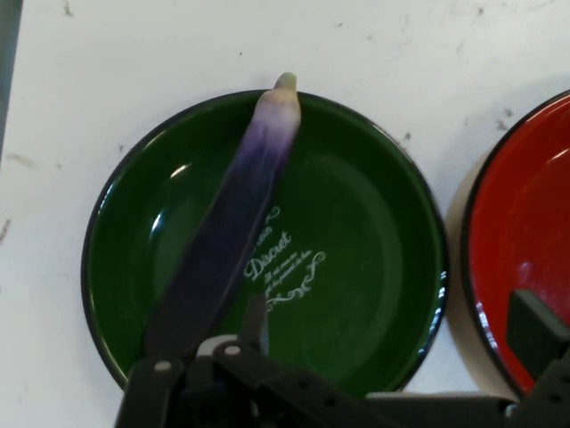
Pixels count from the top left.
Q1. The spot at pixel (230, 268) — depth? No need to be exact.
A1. 0.31 m

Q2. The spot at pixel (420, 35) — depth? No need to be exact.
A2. 0.39 m

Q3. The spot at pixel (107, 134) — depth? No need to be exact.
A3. 0.39 m

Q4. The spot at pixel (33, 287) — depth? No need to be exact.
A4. 0.36 m

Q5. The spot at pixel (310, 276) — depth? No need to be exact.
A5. 0.35 m

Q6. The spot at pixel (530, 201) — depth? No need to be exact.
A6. 0.34 m

